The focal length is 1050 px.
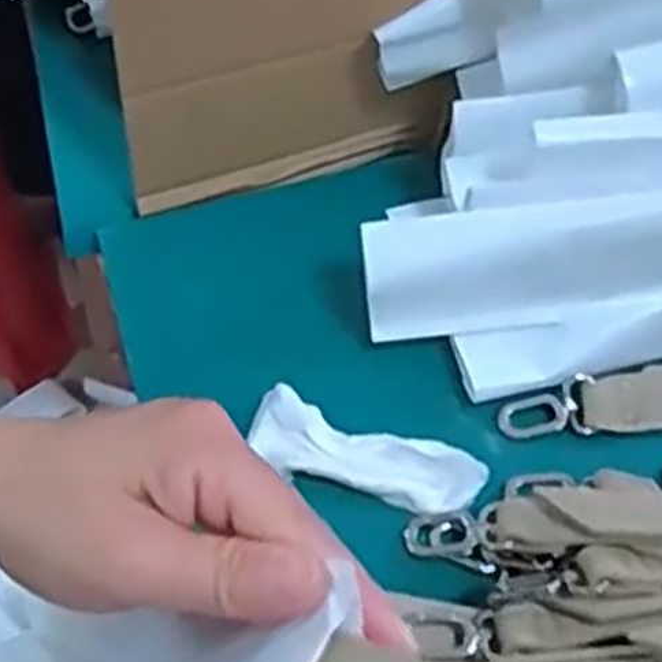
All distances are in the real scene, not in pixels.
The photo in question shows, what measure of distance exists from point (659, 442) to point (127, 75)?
11.12 inches

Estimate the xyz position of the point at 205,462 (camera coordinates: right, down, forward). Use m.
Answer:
(-0.035, 0.036, 0.295)

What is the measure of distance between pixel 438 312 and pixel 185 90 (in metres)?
0.152

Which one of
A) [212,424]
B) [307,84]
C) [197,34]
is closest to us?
[212,424]

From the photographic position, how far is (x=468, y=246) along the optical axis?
1.525 ft

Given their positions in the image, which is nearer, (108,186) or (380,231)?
(380,231)

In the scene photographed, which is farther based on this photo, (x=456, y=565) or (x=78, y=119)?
(x=78, y=119)

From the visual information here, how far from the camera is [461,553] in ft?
1.466

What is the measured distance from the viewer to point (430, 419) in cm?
48.3

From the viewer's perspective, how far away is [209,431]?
0.297 meters

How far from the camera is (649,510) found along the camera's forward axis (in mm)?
430

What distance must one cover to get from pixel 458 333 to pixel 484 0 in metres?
0.151

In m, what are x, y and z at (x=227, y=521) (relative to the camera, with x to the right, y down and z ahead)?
(-0.029, 0.052, 0.298)

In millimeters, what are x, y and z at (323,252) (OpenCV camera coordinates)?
(-4, -39, 509)

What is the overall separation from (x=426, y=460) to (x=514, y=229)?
10.6cm

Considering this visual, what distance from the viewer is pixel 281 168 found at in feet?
1.734

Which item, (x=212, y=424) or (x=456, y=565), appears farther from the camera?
(x=456, y=565)

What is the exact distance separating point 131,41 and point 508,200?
0.588ft

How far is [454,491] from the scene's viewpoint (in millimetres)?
461

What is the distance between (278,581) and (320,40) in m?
0.276

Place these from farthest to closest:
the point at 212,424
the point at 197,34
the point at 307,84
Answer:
1. the point at 307,84
2. the point at 197,34
3. the point at 212,424

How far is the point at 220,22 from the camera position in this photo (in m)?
0.448

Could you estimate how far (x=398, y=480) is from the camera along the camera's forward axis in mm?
461
